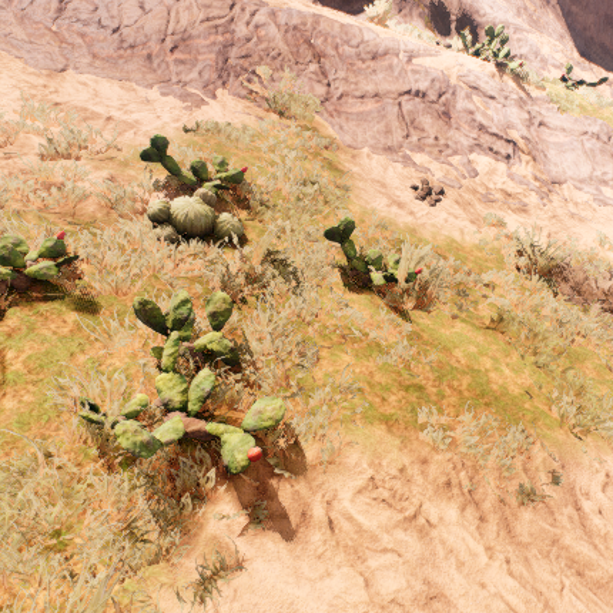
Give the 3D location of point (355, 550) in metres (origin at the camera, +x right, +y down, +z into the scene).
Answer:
(0.20, 0.95, 1.74)

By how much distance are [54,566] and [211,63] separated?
19.7 feet

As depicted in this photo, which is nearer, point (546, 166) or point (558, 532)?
point (558, 532)

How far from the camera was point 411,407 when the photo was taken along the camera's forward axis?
8.11 ft

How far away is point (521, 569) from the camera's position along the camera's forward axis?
1748 millimetres

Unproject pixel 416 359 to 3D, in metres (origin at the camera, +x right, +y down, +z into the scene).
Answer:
(0.71, 0.34, 2.80)

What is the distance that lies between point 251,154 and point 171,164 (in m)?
1.23

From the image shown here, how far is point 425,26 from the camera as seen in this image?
8.31m

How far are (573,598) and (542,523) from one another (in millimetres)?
334

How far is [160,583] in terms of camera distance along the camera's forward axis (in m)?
1.48

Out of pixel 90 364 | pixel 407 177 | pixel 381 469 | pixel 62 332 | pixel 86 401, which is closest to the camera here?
pixel 86 401

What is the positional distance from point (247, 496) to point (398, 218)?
355cm

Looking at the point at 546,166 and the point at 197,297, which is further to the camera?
the point at 546,166

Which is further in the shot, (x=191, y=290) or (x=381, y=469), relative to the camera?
(x=191, y=290)

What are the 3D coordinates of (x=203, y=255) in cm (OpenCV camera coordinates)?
(-71, -35, 336)

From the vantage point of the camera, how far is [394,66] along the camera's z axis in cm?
622

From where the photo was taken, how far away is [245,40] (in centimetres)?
613

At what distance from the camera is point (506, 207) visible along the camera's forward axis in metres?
5.42

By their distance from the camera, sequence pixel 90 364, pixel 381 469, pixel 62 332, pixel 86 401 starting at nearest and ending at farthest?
1. pixel 86 401
2. pixel 381 469
3. pixel 90 364
4. pixel 62 332

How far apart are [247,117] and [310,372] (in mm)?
4059

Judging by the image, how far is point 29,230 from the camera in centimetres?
323

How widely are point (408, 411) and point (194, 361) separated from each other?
45.5 inches

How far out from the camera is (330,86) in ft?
19.9
